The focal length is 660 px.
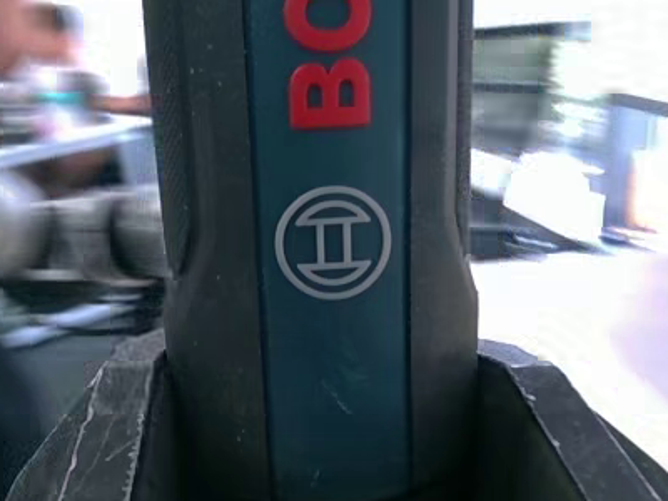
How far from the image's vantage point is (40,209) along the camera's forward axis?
1.349ft

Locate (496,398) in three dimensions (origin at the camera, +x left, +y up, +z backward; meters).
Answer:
(-0.019, -0.017, -0.077)

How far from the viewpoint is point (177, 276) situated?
0.070 metres

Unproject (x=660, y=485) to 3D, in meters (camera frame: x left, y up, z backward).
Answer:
(-0.030, -0.022, -0.063)

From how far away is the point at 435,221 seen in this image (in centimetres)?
6.8

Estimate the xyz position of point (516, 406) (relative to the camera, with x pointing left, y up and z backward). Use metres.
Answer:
(-0.020, -0.017, -0.072)

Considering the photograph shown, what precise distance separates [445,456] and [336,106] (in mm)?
42

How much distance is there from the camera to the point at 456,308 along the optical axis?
0.073 meters

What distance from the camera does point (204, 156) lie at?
0.064 metres

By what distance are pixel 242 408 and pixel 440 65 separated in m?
0.041

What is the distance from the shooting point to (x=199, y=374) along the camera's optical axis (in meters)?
0.070

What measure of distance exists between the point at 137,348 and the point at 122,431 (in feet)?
0.055

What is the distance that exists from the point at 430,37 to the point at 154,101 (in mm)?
28

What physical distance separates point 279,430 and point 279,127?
0.032m

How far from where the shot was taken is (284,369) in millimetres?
68

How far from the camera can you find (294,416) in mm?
69

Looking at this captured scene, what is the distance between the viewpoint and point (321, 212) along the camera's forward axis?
64 mm
